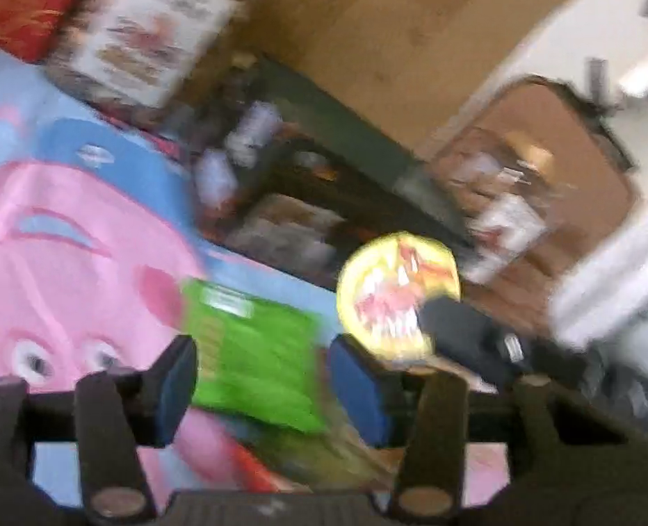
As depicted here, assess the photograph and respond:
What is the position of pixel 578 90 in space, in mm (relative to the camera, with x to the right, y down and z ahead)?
(300, -193, 527)

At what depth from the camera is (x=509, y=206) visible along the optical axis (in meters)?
0.475

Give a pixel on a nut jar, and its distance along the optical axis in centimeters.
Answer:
(160, 19), 26.1 centimeters

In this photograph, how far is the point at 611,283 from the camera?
0.718 metres

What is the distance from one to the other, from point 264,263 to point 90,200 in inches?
4.39

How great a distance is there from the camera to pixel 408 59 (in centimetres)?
46.7

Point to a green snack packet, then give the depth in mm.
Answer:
[251,360], 207 mm

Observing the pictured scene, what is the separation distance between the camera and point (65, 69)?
0.875 feet

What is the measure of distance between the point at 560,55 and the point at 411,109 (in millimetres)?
184

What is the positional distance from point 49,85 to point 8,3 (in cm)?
5.9

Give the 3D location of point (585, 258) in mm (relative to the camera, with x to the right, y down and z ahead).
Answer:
(409, 0, 735)

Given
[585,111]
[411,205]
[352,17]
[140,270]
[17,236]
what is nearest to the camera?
[17,236]

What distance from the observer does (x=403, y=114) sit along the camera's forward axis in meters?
0.512

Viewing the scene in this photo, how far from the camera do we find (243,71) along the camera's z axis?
1.025 feet

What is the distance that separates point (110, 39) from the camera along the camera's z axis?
26.1 cm

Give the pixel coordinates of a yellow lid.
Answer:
[398, 298]

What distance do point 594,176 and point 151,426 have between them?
65.8cm

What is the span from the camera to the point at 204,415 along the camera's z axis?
20.1cm

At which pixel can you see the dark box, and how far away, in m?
(313, 178), 0.273 m

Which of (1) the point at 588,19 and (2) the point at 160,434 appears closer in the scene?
(2) the point at 160,434

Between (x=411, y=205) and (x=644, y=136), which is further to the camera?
(x=644, y=136)
